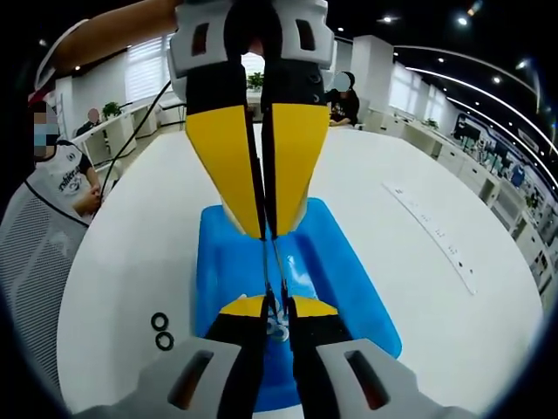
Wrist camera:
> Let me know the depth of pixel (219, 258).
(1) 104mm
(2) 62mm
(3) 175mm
3
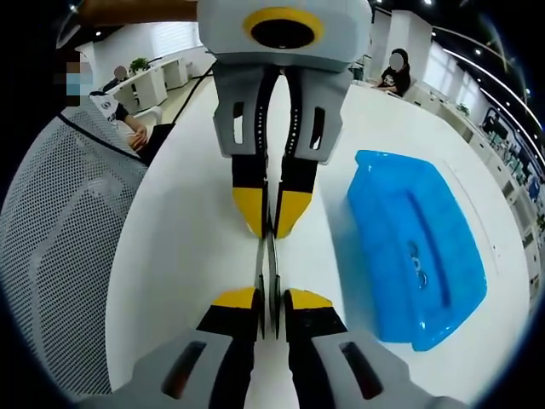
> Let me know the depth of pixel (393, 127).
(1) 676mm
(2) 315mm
2
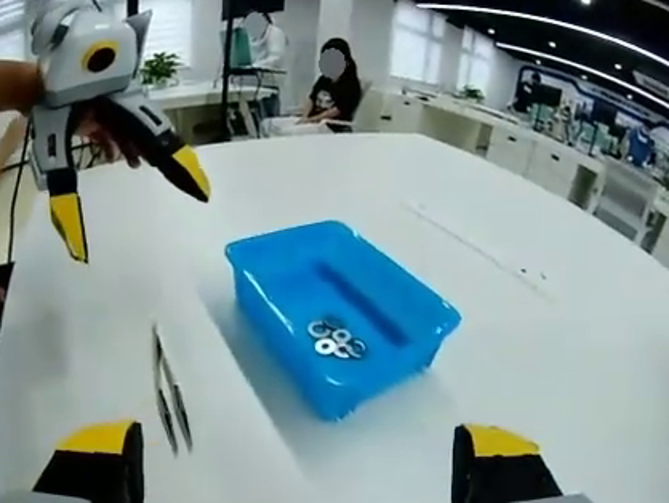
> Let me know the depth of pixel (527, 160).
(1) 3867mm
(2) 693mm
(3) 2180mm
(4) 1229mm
3
